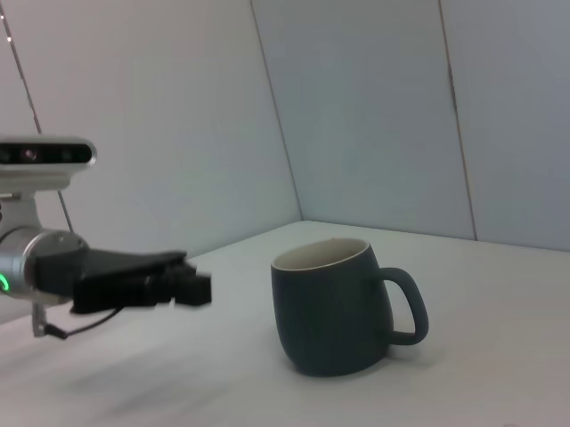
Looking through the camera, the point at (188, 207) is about 92.9cm away.
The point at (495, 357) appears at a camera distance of 40.2cm.
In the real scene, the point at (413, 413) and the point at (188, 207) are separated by 64.4cm, point to point.
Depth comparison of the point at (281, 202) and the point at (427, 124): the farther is the point at (281, 202).
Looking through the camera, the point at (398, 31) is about 68.3cm away.
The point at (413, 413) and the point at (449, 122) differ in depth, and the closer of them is the point at (413, 413).
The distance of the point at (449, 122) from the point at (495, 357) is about 33.9cm.
